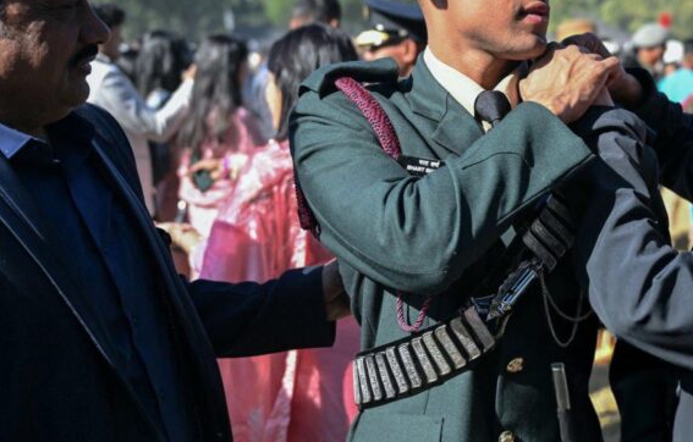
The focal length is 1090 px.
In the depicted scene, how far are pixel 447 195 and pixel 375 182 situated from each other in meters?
0.16

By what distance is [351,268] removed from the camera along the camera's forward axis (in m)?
2.27

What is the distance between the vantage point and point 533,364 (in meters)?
2.11

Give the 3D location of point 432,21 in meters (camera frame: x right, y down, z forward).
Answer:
(0.18, -0.43, 2.32)

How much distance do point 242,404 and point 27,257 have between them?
2129 mm

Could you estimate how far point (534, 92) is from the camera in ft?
6.67

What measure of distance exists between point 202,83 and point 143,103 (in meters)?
0.68

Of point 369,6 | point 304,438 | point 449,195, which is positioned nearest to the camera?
point 449,195

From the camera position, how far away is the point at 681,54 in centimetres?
1195

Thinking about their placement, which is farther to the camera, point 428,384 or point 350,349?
point 350,349

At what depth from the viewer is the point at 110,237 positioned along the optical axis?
7.08 feet

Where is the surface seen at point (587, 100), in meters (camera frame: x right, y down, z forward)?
(0.45, -0.23, 2.03)

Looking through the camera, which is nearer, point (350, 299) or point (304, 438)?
point (350, 299)

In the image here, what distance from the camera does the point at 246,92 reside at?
7.80m

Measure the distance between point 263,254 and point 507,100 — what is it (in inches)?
70.6

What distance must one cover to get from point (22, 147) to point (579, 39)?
3.66ft

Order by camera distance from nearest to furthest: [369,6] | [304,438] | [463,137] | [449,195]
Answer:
[449,195]
[463,137]
[304,438]
[369,6]

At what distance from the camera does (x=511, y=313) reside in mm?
2057

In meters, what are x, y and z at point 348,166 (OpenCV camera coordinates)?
(0.01, -0.10, 2.01)

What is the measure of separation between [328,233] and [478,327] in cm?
33

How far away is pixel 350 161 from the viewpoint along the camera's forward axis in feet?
6.62

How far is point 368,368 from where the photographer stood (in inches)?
85.1

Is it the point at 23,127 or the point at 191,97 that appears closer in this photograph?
the point at 23,127
